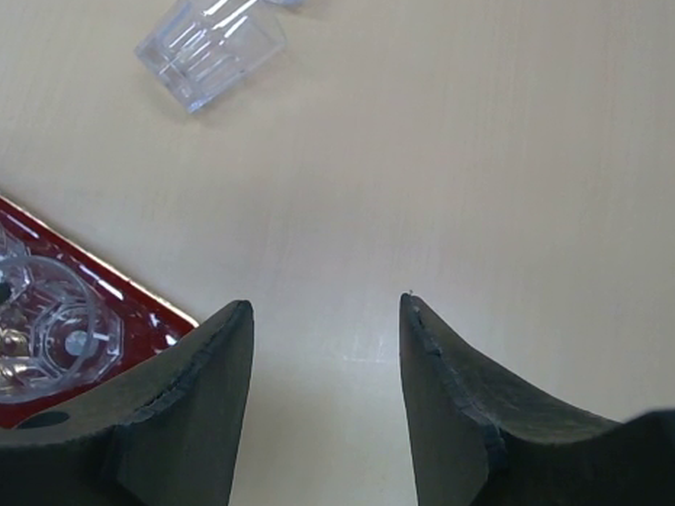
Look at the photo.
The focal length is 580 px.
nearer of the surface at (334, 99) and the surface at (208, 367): the surface at (208, 367)
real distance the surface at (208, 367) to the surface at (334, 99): 28.4 cm
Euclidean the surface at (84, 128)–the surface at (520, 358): 29.4 cm
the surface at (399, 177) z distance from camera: 35.1 cm
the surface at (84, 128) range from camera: 34.8 cm
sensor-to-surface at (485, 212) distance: 34.9 cm
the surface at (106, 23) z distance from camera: 36.5 cm
